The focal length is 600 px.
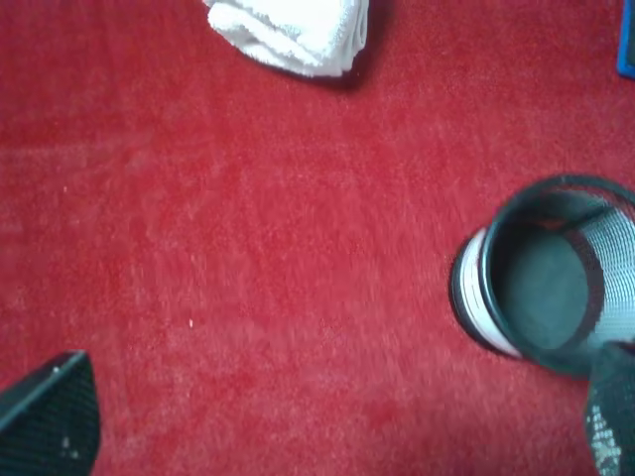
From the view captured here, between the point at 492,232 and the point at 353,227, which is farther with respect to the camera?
the point at 353,227

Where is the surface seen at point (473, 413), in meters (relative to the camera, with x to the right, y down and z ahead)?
(0.085, 0.097, 0.330)

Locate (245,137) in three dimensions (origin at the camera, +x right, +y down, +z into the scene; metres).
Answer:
(-0.044, -0.060, 0.376)

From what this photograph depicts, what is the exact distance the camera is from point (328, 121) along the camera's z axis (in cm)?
37.6

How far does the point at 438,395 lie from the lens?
333 millimetres

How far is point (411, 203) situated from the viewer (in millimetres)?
361

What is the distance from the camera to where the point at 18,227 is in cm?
36.7

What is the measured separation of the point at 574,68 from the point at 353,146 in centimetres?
14.6

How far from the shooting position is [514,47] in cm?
38.3

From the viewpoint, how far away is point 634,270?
295 millimetres

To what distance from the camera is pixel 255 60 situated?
389 mm

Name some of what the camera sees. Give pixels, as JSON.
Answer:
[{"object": "mesh cup", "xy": [541, 269]}]

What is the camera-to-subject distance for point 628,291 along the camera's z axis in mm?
302

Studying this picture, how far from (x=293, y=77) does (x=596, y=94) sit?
0.614ft

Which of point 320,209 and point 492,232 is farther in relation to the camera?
point 320,209

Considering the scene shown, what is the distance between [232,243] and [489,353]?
160 mm

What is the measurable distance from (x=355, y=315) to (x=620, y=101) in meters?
0.208
